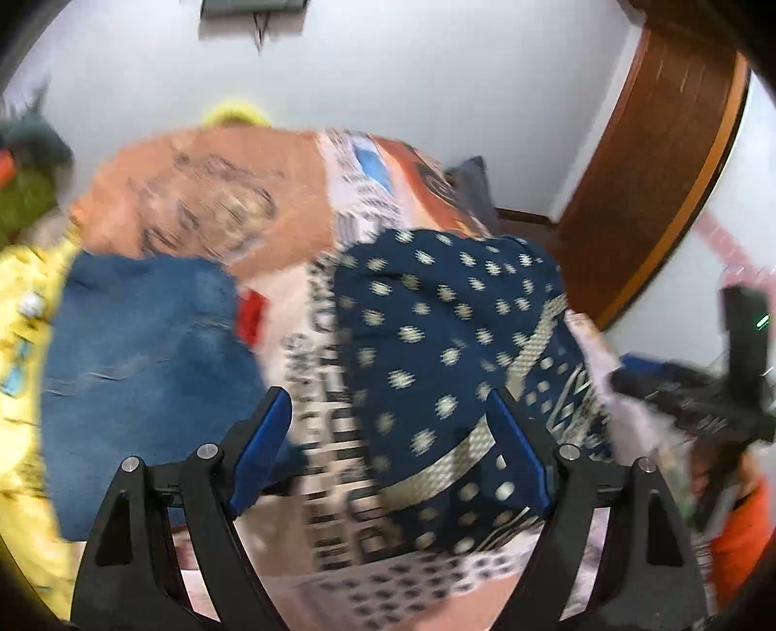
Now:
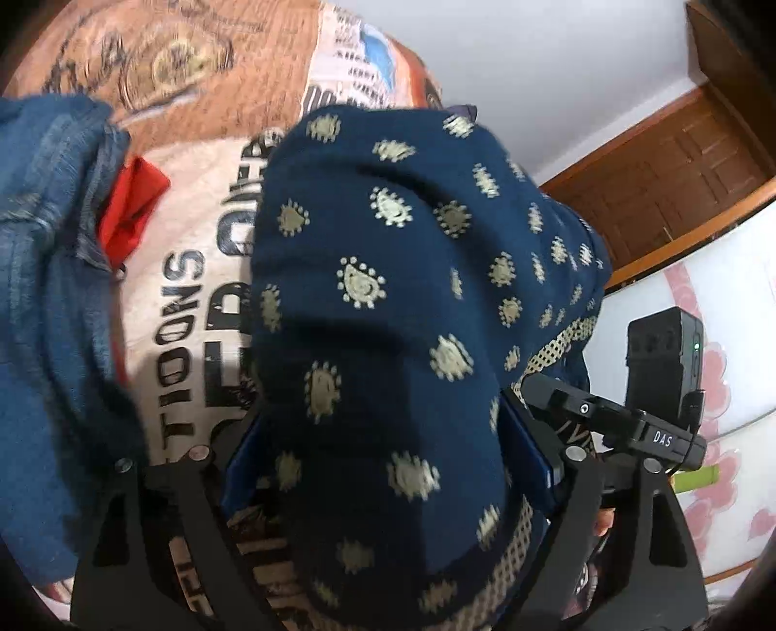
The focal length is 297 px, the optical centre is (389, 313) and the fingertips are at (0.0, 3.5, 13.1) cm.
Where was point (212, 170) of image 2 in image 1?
[294, 288]
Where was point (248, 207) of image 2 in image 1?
[325, 304]
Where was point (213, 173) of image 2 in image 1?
[294, 289]
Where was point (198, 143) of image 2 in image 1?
[277, 272]
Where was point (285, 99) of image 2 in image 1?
[322, 230]
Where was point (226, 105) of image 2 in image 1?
[285, 243]
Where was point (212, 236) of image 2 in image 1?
[308, 324]
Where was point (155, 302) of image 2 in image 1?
[285, 363]
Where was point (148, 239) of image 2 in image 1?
[268, 334]
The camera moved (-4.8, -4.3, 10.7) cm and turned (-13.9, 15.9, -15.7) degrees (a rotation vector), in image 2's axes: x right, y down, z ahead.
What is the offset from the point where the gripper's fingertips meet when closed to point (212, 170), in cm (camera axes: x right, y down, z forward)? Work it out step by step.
In image 1: (294, 288)
Lens distortion: too large to triangulate
Estimated depth ≈ 15.5 cm
Right of the camera ≈ -11.7 cm
Down from the camera ≈ -9.5 cm
From the fingertips = (right, down, depth) - fingertips = (-11.7, -9.5, 15.5) - (0.0, 3.5, 13.1) = (-11.7, -13.0, 2.4) cm
Between the fingers? no
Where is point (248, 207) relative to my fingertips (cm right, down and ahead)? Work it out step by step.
In image 1: (325, 304)
Lens distortion: too large to triangulate
Estimated depth ≈ 14.7 cm
Right of the camera ≈ -8.0 cm
Down from the camera ≈ -6.0 cm
From the fingertips = (right, down, depth) - fingertips = (-8.0, -6.0, 14.7) - (0.0, 3.5, 13.1) = (-8.0, -9.5, 1.6) cm
Between the fingers? no
